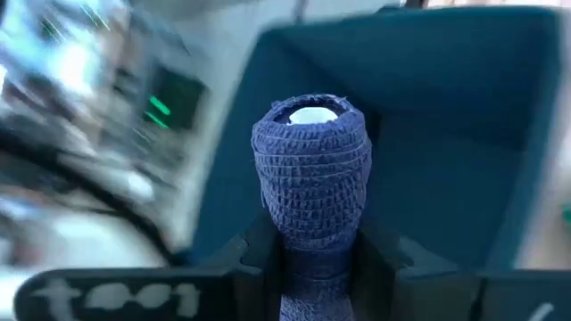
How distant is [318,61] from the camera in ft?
1.099

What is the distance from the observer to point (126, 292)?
0.114ft

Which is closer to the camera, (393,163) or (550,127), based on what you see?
(550,127)

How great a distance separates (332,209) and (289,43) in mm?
282

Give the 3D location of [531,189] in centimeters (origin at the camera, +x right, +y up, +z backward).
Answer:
(12.1, -1.3, -14.2)

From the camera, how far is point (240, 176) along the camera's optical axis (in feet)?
1.106

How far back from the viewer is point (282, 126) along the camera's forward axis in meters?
0.073

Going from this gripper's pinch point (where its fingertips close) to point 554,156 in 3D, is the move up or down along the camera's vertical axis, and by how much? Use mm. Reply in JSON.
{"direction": "up", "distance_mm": 22}

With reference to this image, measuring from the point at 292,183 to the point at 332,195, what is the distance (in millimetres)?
11

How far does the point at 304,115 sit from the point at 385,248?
4.1cm

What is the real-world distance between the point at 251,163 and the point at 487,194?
29.1 centimetres

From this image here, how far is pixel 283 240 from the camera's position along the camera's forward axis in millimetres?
72

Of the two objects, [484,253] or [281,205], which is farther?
[484,253]

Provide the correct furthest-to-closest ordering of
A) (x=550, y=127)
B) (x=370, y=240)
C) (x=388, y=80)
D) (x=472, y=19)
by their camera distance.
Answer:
1. (x=388, y=80)
2. (x=472, y=19)
3. (x=550, y=127)
4. (x=370, y=240)

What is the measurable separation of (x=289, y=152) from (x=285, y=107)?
0.018m

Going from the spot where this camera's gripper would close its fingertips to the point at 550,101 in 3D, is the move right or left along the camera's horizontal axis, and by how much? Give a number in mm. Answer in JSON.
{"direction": "right", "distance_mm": 121}

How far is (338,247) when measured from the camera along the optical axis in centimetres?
7.9

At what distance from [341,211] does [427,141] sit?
1.227ft

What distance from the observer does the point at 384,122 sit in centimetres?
43.5

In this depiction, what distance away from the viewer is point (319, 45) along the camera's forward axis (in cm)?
30.0

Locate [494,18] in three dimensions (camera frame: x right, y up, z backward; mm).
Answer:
(119, 83, -164)

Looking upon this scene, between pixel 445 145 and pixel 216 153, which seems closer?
pixel 216 153

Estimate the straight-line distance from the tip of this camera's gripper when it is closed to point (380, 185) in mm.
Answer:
350

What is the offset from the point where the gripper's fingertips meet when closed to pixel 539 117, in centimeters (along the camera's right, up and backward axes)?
(12.0, 4.3, -3.8)

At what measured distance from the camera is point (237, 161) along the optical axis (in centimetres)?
32.9

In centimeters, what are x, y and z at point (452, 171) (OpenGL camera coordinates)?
(21.7, -1.1, -37.8)

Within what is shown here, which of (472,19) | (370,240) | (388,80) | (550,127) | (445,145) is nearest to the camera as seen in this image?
(370,240)
